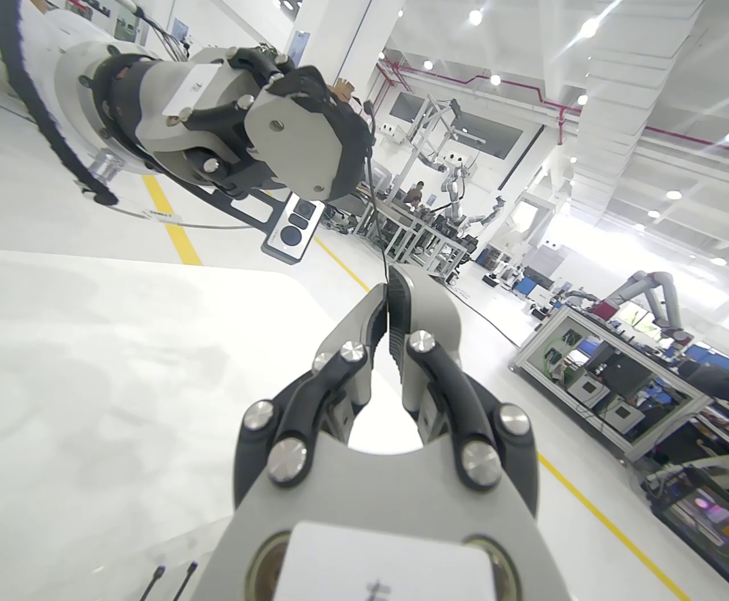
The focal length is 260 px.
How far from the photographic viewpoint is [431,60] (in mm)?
5914

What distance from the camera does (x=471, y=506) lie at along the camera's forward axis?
51 mm

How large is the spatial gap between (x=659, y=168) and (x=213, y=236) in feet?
23.592

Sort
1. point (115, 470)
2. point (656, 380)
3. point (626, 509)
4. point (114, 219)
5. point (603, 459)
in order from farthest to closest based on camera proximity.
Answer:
point (656, 380) → point (603, 459) → point (626, 509) → point (114, 219) → point (115, 470)

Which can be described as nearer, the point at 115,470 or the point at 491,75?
the point at 115,470

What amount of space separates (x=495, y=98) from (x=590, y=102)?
215.5cm

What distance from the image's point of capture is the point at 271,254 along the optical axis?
24.0 cm

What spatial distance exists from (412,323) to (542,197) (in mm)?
7550

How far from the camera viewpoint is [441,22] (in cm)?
521.5

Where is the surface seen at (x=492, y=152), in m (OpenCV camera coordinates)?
(2.549, -3.093, 6.075)

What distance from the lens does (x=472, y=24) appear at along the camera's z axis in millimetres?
4954

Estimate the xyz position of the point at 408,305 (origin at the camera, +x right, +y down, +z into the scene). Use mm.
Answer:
(9, 10, 102)

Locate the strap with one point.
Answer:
(375, 221)

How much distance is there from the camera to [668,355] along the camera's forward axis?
2.634 m

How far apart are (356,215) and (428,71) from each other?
4712 millimetres

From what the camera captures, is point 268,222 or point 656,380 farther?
point 656,380

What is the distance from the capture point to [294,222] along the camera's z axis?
0.769 ft

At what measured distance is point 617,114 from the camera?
159.60 inches
